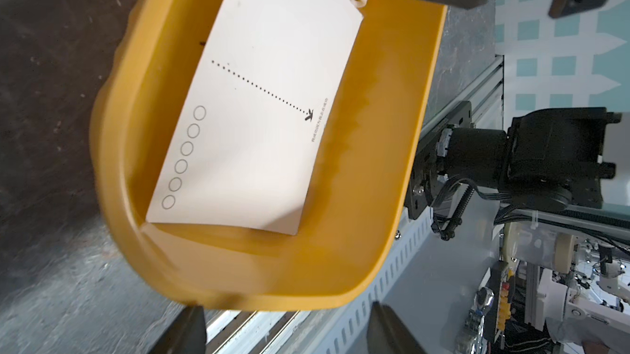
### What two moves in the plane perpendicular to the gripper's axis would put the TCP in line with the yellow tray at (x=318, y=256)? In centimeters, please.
Right 1.9 cm, then down 4.1 cm

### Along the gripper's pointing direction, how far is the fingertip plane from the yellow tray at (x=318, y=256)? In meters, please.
0.066 m

